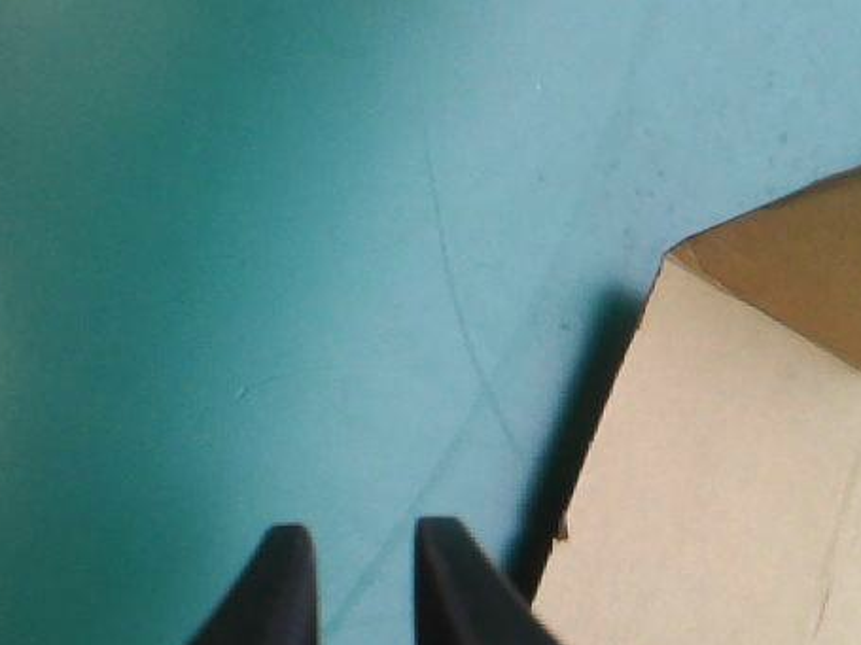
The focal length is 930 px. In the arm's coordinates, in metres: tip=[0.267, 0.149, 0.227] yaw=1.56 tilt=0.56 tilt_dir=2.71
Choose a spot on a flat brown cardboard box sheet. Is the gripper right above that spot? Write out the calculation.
Flat brown cardboard box sheet: pixel (740, 564)
Going straight down, the gripper lands at: (228, 533)
Error right in the picture ≈ 0.166 m
Error up in the picture ≈ -0.016 m
Picture right, in the arm's axes = (cos(yaw), sin(yaw)) = (cos(1.56), sin(1.56)) = (0.011, 1.000)
Picture up, in the arm's axes = (-sin(yaw), cos(yaw)) = (-1.000, 0.011)
Move = error right * picture right + error up * picture up = 0.166 * (0.011, 1.000) + (-0.016) * (-1.000, 0.011) = (0.018, 0.166) m
New position = tip + move = (0.267, 0.149) + (0.018, 0.166) = (0.285, 0.315) m
Distance to move = sqrt(0.018^2 + 0.166^2) = 0.167 m
Lined up (within 0.02 m)? 0.167 >= 0.02, so no
